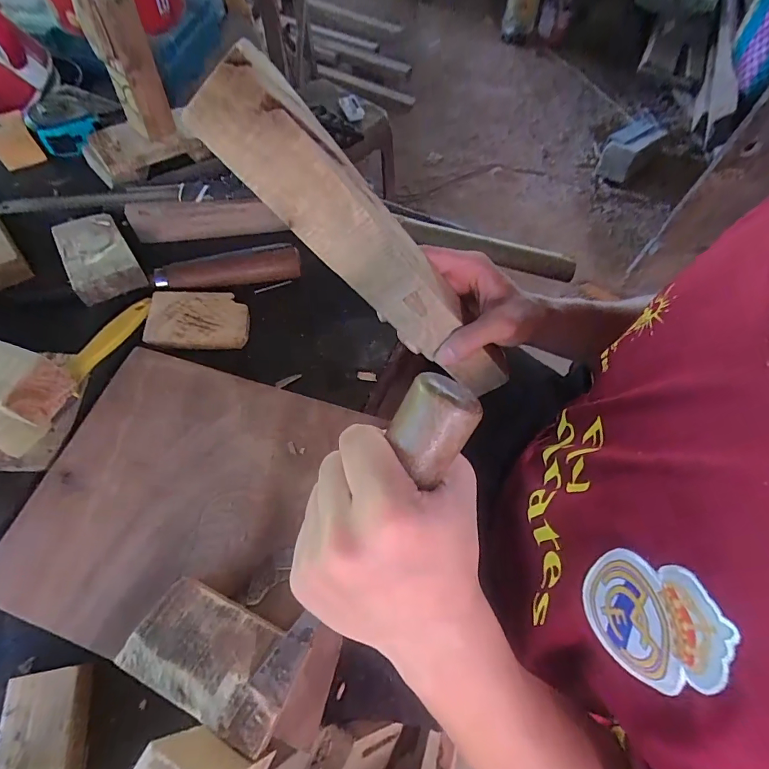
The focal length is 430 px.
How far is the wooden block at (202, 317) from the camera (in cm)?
42.0
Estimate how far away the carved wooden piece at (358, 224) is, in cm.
30.3
